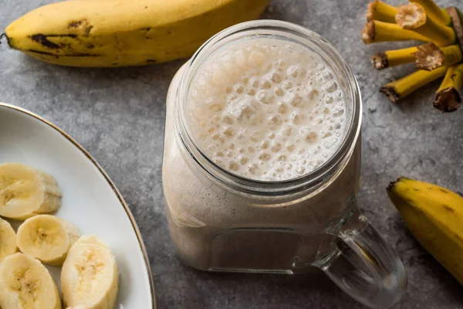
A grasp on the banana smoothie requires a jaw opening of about 8 cm.
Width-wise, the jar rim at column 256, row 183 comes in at 7 cm.
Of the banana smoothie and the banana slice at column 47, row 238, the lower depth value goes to the banana smoothie.
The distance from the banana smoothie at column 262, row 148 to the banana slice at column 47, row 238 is 13 cm.
